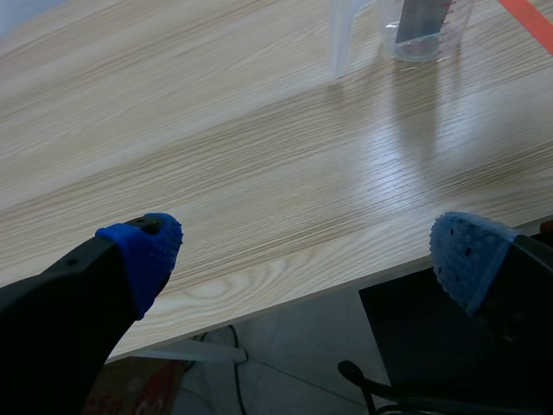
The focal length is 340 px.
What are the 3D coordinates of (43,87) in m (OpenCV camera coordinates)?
(-0.338, -0.182, 0.484)

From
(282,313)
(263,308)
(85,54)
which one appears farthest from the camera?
(282,313)

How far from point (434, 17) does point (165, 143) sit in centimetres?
28.5

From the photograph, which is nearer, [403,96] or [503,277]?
[503,277]

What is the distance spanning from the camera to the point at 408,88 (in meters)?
0.32

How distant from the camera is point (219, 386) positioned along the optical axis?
957 millimetres

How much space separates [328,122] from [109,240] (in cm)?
27.8

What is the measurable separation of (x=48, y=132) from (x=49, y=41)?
0.20 metres

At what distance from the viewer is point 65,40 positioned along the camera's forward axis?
0.52m

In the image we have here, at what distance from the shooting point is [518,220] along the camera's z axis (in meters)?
0.25

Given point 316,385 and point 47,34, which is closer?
point 47,34

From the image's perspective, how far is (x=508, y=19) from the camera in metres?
0.32

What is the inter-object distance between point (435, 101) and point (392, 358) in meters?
0.33

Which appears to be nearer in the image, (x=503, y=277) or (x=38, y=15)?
(x=503, y=277)

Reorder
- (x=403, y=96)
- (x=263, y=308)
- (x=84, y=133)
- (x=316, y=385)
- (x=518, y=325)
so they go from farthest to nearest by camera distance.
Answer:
(x=316, y=385), (x=84, y=133), (x=403, y=96), (x=263, y=308), (x=518, y=325)

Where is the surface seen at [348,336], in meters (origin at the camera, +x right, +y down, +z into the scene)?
(0.190, 0.332, 0.917)

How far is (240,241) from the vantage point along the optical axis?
0.30 metres

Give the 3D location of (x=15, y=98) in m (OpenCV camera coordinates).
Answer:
(-0.384, -0.168, 0.490)

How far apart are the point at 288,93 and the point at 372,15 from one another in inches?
5.20

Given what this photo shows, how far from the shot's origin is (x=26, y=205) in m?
0.39

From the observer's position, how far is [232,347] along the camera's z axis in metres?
0.88

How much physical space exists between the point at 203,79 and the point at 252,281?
0.835 ft

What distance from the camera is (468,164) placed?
0.28m
